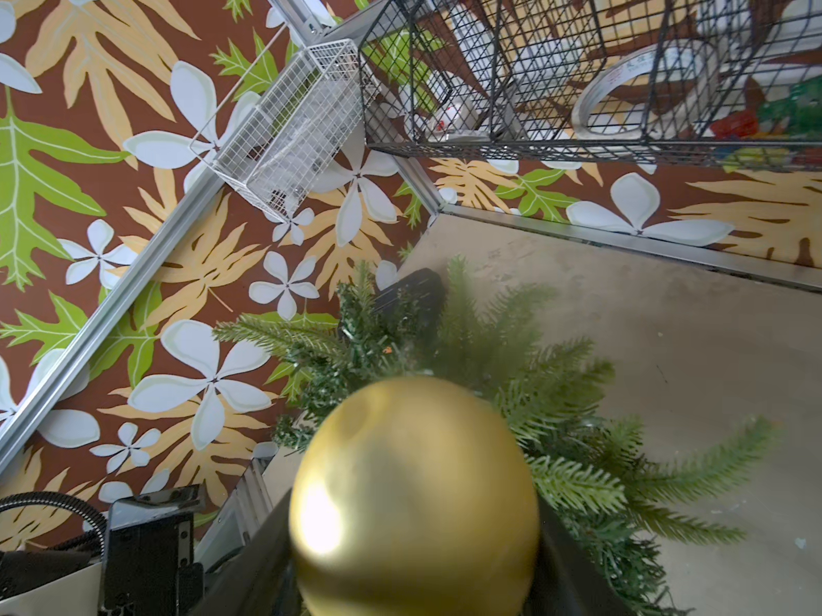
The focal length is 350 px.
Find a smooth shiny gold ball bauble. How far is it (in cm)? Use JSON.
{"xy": [416, 511], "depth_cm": 6.9}
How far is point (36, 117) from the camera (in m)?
0.47
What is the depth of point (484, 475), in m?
0.07
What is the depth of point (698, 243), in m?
0.47
